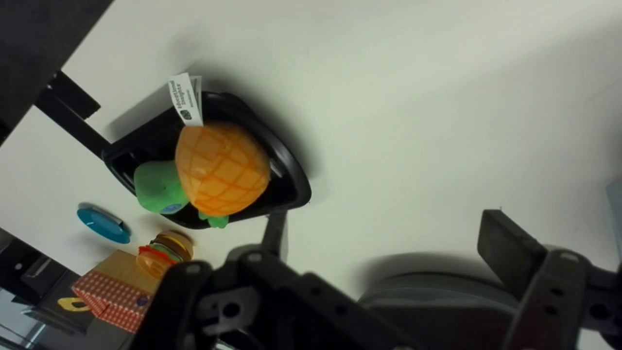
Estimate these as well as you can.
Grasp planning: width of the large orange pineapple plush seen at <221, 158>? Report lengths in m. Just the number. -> 0.076
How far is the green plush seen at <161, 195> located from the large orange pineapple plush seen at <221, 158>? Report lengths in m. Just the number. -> 0.134
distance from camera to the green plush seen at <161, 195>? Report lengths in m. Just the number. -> 0.380
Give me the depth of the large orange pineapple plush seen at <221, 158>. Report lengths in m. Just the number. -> 0.286
